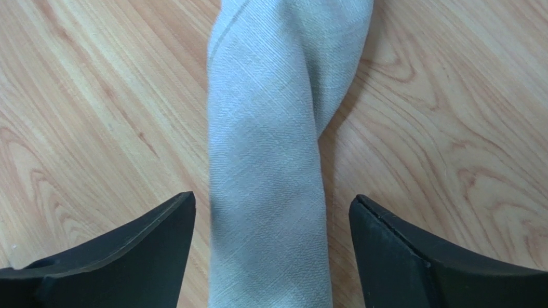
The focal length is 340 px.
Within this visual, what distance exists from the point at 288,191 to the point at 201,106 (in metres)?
0.08

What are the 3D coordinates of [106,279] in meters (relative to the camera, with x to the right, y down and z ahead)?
(-0.037, 0.028, 0.073)

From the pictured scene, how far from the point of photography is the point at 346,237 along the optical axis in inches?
6.63

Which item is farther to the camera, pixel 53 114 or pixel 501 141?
pixel 53 114

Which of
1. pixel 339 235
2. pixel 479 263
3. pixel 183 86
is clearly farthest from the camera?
pixel 183 86

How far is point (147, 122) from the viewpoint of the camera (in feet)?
0.67

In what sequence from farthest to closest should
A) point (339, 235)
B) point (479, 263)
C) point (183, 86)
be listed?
point (183, 86) → point (339, 235) → point (479, 263)

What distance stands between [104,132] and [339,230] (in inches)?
6.16

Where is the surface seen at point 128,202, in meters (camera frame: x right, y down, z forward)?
(-0.091, 0.030, 0.206)

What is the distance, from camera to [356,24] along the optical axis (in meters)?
0.14

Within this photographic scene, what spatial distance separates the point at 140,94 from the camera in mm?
205

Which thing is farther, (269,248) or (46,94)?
(46,94)

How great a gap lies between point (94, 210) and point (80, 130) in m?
0.05

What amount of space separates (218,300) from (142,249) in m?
0.06

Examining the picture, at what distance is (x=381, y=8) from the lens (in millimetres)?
166

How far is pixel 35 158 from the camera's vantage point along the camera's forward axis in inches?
8.98

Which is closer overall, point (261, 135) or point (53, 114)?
point (261, 135)

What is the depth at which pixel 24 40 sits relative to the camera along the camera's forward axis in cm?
23.3

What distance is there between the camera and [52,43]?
0.23 meters

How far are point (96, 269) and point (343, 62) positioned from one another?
0.385 ft

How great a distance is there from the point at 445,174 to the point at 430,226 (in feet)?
0.08

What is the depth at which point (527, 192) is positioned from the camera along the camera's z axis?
0.482 ft

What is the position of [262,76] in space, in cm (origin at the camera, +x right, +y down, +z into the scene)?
(-0.5, -3.1, 13.4)
